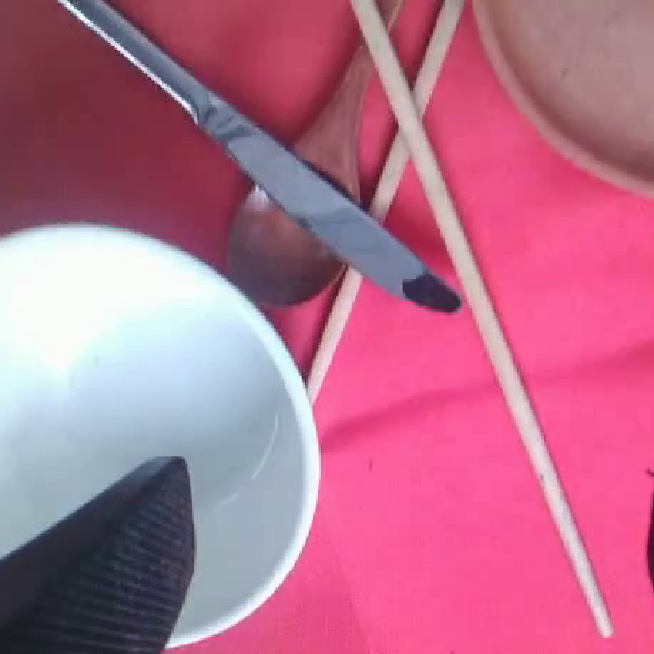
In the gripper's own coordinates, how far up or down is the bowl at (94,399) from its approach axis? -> down by 4.1 cm
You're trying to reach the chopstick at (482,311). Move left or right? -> right
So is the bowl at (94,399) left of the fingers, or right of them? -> left
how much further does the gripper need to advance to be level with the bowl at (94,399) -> roughly 11.8 cm
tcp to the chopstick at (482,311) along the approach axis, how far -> roughly 11.3 cm
